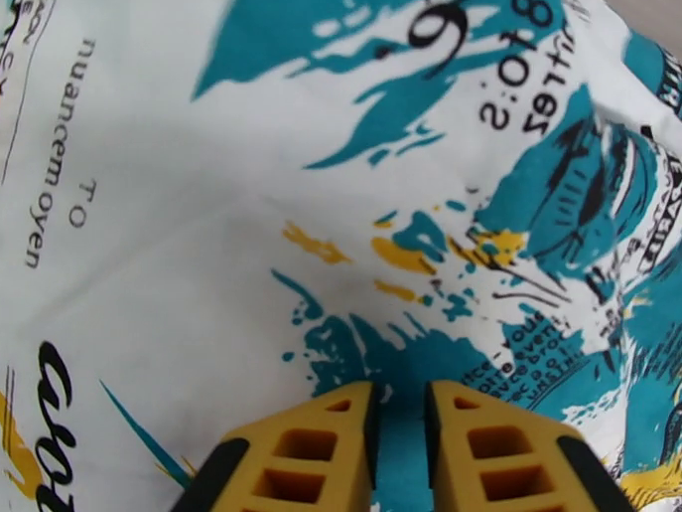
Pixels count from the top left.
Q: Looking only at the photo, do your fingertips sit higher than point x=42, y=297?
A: No
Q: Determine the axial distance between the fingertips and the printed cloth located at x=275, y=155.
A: 24 mm
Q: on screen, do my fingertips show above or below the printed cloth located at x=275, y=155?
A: Below
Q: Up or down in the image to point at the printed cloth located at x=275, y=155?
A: Up
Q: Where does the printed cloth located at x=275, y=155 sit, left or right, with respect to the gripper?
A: Left
